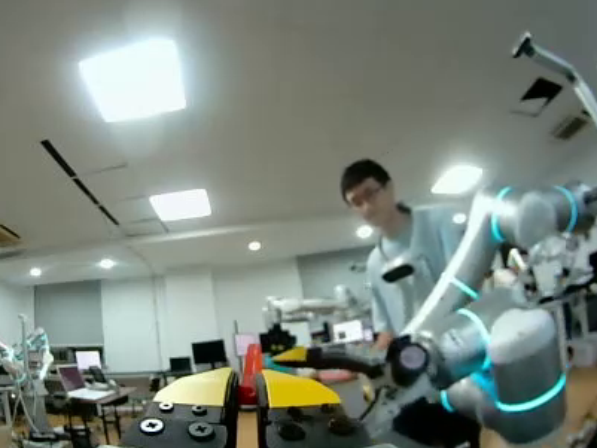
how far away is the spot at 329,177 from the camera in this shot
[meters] 3.48 metres
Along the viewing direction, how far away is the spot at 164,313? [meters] 4.77 metres
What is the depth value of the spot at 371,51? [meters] 1.88 metres
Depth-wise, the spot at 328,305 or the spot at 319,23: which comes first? the spot at 319,23
